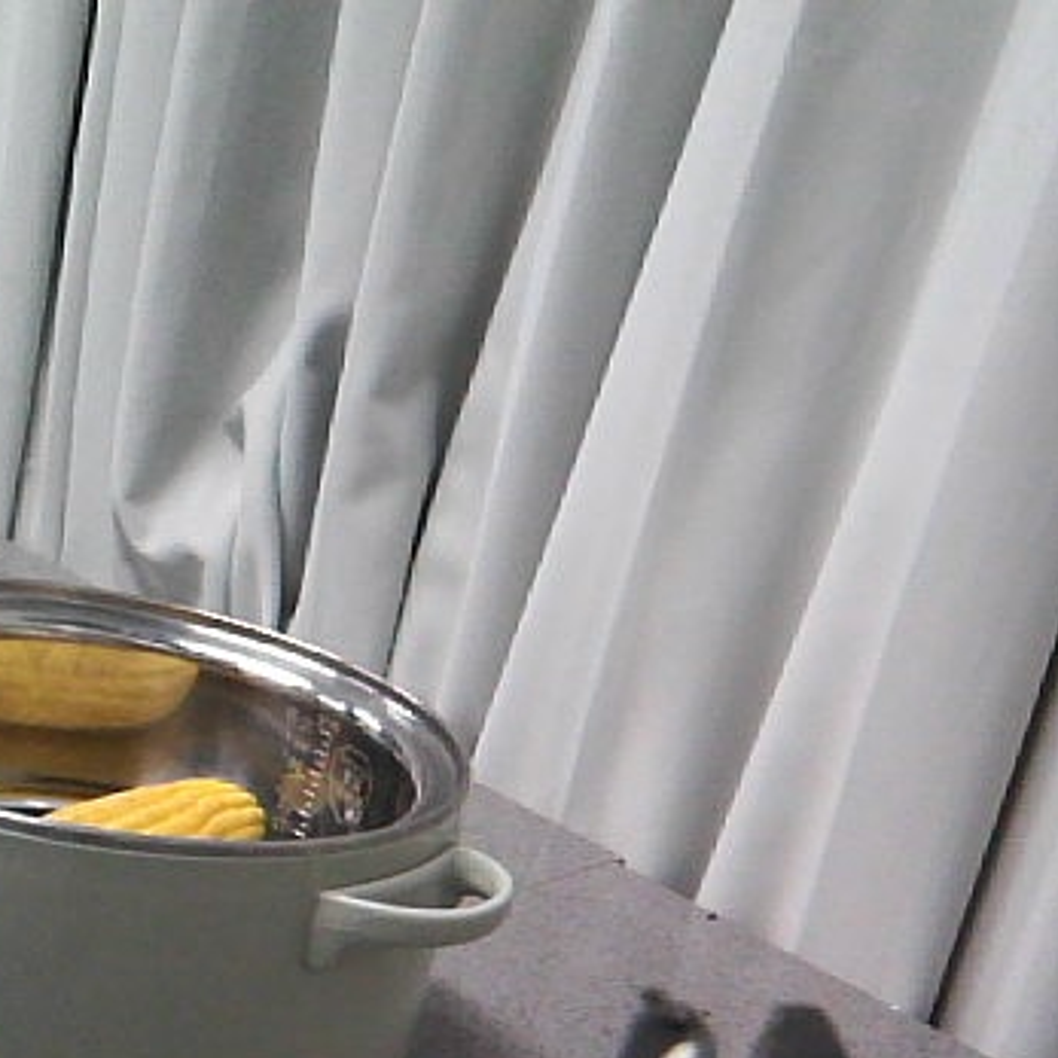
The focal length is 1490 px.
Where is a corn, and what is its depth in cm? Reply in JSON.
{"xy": [175, 809], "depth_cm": 54.5}
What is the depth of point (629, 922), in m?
0.796
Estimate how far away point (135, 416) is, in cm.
102.4
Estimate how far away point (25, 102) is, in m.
1.074
